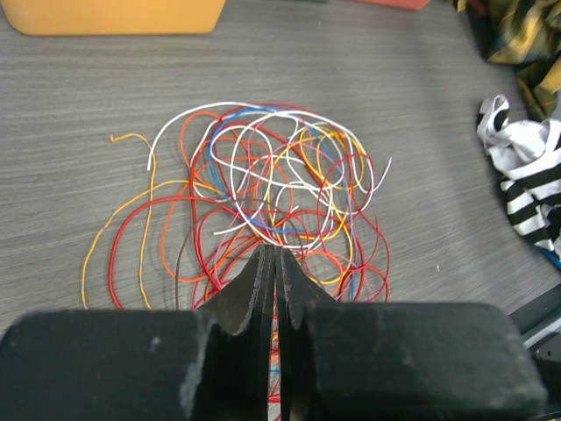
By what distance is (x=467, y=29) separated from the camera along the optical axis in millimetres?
586

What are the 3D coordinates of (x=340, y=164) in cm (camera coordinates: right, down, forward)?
(6.8, -5.5, 39.3)

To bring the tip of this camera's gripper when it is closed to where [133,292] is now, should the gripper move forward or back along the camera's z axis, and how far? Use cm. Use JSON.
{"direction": "forward", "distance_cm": 12.6}

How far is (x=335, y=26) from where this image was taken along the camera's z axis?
44.4 cm

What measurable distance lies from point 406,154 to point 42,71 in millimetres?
400

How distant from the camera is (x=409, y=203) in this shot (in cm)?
43.3

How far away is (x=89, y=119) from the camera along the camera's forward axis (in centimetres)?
28.9

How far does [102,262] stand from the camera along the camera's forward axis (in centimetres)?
27.0

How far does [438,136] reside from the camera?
487mm

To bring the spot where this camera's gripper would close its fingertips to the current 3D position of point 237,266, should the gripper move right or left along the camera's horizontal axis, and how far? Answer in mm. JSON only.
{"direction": "left", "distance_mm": 37}

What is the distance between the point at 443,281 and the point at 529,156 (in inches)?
9.04

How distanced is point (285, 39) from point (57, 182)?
0.287 m

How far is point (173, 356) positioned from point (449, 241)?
0.478 metres

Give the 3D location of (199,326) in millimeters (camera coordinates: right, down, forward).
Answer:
(-8, 12, 35)

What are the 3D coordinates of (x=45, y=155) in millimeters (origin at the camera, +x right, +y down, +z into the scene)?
(-186, -45, 268)

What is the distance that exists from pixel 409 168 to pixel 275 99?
0.198 metres

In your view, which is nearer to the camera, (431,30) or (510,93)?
(431,30)

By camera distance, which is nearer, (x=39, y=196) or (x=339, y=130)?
(x=39, y=196)

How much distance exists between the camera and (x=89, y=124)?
288mm

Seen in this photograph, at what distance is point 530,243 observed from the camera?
53.0cm

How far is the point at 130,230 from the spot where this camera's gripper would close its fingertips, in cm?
18.1

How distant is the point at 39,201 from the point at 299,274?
0.810 feet

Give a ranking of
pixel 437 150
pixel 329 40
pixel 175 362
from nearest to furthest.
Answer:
pixel 175 362 < pixel 329 40 < pixel 437 150

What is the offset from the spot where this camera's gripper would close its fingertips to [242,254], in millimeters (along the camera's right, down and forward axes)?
(-33, 21, 169)

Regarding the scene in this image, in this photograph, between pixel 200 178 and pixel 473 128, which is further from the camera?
pixel 473 128

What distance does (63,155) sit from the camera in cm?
27.4

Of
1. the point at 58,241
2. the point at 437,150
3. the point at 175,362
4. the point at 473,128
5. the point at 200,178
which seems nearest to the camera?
the point at 175,362
